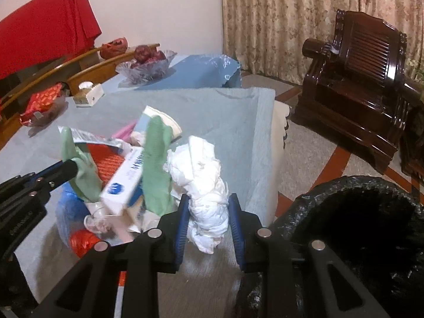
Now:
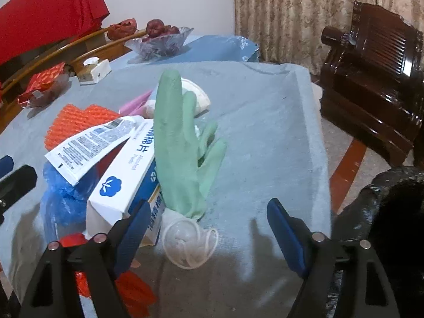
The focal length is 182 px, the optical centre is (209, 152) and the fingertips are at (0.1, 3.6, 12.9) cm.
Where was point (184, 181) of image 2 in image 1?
[160, 193]
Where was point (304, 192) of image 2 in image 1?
[244, 199]
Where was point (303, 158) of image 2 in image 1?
[247, 172]
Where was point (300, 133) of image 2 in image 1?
[248, 151]
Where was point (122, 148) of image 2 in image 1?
[121, 166]
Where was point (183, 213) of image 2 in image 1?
[158, 214]
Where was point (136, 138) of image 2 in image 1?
[130, 159]
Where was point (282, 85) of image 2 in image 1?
[245, 109]
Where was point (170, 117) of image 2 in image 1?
[154, 150]
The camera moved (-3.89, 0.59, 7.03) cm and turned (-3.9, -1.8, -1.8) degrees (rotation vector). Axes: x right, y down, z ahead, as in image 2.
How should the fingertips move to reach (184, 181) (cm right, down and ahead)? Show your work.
In image 1: (160, 193)
Lens distortion: too large to triangulate
Estimated depth ≈ 13.8 cm
Right of the camera = (x − centre x) × depth / focal length = (184 − 209) × 13.8 / 182 = -1.9 cm
Down from the camera = (y − centre y) × depth / focal length = (181 − 152) × 13.8 / 182 = 2.2 cm
Offset = (right, down, depth) − fingertips = (-1.9, 2.2, 13.8) − (0.1, 3.6, 12.9) = (-2.0, -1.4, 0.9) cm
Would the fingertips close on that exact spot? maybe
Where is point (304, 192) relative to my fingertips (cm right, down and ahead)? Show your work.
In image 1: (244, 199)
Lens distortion: too large to triangulate
Estimated depth ≈ 14.3 cm
Right of the camera ≈ 8.6 cm
Down from the camera ≈ 3.6 cm
Offset = (right, down, depth) − fingertips = (8.6, 3.6, 14.3) − (0.1, 3.6, 12.9) = (8.5, 0.0, 1.4) cm
Would the fingertips close on that exact spot? no
